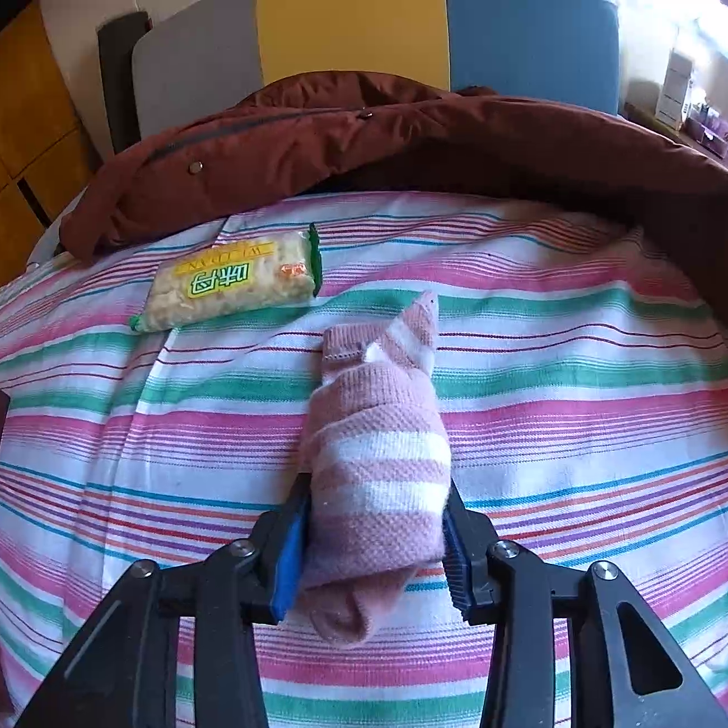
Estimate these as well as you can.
* **the pink sock camera depth:** 9 cm
* **width of the pink sock in scene:** 4 cm
